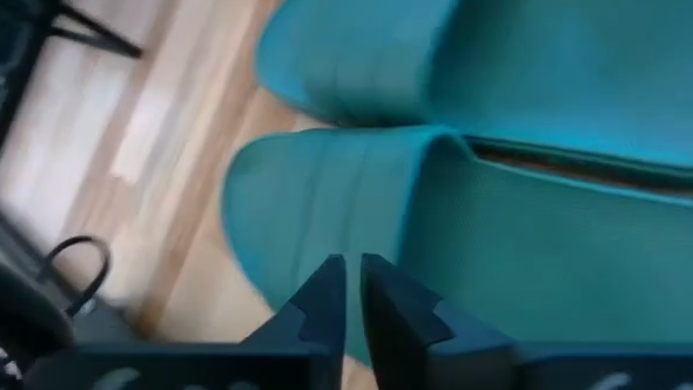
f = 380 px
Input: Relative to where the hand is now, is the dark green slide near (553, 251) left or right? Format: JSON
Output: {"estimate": "right"}
